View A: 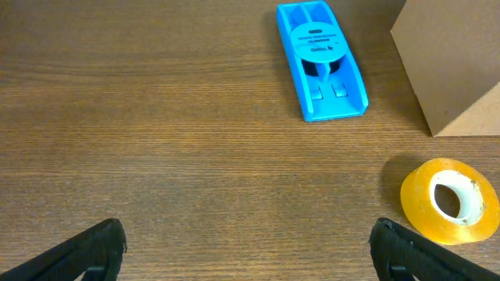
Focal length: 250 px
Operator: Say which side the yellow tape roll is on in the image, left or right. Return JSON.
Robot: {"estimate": "right"}
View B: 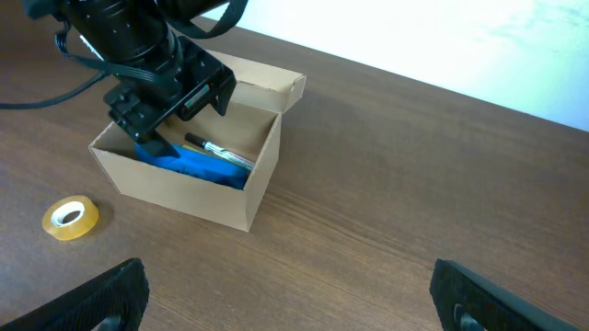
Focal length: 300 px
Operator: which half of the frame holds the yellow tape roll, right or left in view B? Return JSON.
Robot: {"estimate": "left"}
